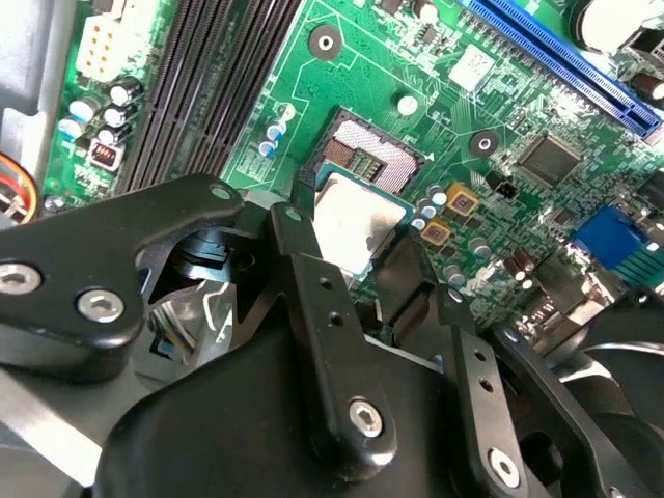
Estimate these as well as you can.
**What's the range from the camera to the small flat square cpu at x=358, y=216? Give it in inches.**
5.7 inches.

**What's the camera depth reading for the spot at x=171, y=58? Give it in inches.**
5.7 inches.

**Please verify whether the lens is less than 3.6 inches from the spot at x=515, y=219.**
Nope.

**Range to the spot at x=128, y=252? Give it in inches.**
Estimated at 2.9 inches.

